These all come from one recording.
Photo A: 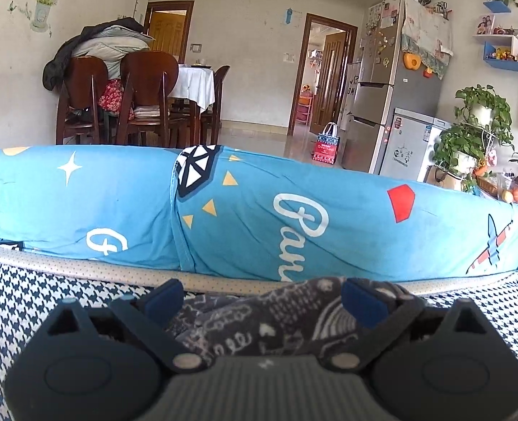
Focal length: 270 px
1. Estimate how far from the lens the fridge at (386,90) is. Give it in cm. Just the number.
189.6
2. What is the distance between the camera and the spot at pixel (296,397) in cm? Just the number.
4.6
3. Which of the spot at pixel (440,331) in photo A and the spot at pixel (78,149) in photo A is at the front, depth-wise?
spot at pixel (440,331) in photo A
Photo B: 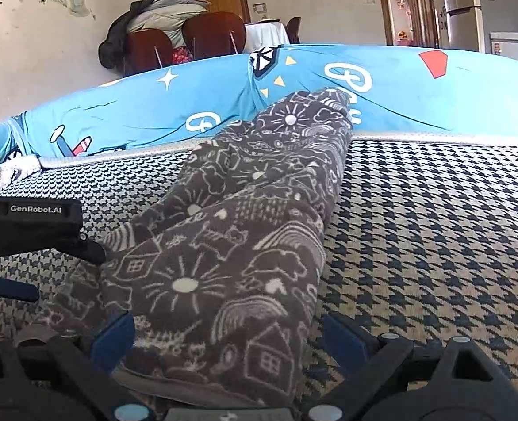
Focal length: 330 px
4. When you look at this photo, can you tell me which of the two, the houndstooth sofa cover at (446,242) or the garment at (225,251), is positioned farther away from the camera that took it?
houndstooth sofa cover
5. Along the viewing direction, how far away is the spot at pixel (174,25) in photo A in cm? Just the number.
325.5
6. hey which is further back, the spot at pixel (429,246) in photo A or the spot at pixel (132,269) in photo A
spot at pixel (429,246) in photo A
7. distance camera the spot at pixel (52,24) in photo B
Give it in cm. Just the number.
127.5
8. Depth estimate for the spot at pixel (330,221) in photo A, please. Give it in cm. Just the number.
38.6
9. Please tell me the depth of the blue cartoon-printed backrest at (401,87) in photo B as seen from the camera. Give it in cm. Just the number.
53.6
